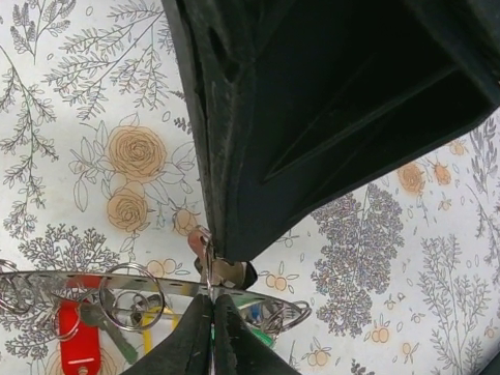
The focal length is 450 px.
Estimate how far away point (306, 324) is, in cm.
32.3
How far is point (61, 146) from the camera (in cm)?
28.4
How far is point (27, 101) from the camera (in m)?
0.281
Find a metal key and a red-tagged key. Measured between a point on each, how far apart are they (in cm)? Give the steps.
Metal key: pixel (90, 321), depth: about 26.8 cm
Red-tagged key: pixel (81, 350), depth: about 26.2 cm
Difference in the image plane: about 1.7 cm
Depth difference = 26.8 - 26.2 = 0.6 cm
Total distance = sqrt(difference in the image plane^2 + depth difference^2) = sqrt(1.7^2 + 0.6^2) = 1.8 cm
